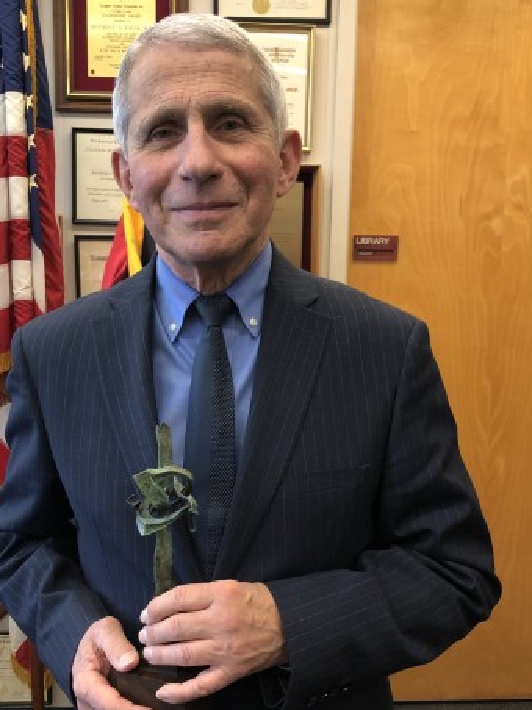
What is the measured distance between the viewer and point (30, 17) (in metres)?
1.94

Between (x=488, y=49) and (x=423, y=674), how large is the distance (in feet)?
6.98

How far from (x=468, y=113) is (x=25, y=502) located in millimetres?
2022

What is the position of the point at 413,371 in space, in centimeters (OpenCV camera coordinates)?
(18, 2, 89)

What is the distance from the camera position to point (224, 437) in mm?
845

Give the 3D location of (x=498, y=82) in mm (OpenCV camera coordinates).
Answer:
(738, -867, 2445)

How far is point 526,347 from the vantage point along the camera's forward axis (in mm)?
2547

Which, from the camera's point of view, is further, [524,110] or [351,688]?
[524,110]

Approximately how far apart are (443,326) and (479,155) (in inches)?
21.9

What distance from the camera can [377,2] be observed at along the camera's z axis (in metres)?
2.38

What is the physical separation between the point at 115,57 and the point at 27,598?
68.5 inches

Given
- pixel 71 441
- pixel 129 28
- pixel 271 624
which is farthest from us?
pixel 129 28

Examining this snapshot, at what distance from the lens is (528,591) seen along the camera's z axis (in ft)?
8.57

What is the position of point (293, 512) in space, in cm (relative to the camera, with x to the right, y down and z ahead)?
(3, 18, 83)

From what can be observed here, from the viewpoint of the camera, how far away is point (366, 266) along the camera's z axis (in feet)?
8.05

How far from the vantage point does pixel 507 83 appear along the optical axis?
245 cm

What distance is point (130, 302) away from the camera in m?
0.95

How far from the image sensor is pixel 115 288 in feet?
3.30

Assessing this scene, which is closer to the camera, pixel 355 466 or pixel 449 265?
pixel 355 466

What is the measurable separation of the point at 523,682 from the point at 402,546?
6.97 ft

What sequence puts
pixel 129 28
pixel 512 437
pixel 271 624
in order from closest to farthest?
1. pixel 271 624
2. pixel 129 28
3. pixel 512 437

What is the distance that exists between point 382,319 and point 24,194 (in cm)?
135

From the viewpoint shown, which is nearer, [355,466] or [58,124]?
[355,466]
